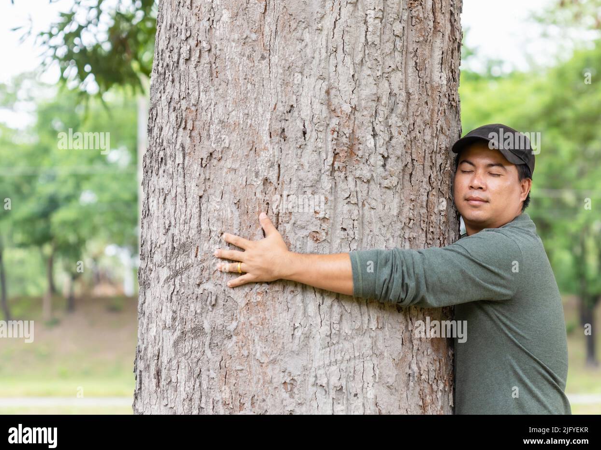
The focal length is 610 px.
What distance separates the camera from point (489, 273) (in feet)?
7.85

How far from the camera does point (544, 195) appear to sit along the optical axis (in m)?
18.7

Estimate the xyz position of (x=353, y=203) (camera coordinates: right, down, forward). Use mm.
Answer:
(199, -83, 2300)

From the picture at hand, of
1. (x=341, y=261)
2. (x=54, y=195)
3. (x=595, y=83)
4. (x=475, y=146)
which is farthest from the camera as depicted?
(x=54, y=195)

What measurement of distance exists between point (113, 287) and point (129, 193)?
12.4 metres

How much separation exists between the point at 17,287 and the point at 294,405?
32.7 metres

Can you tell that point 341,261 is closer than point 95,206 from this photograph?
Yes

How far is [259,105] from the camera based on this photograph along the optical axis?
2.28 m

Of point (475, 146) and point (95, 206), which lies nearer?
point (475, 146)

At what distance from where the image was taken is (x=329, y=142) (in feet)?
7.48

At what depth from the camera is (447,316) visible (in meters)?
2.56

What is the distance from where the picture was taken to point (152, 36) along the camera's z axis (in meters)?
5.66

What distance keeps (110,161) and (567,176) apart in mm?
15111

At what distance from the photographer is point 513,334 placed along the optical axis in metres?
2.56

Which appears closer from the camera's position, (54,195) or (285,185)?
(285,185)

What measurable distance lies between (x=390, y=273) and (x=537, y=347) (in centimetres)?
84

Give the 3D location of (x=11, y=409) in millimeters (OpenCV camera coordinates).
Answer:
(-5869, 3744, 12319)

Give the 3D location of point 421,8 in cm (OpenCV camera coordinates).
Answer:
(49, -88, 247)

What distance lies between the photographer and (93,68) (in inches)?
201

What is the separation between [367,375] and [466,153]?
1.08m

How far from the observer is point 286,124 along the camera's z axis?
2273mm

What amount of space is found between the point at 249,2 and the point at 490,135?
1.15 meters

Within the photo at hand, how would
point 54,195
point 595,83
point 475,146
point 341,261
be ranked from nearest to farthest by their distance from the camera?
point 341,261 < point 475,146 < point 595,83 < point 54,195
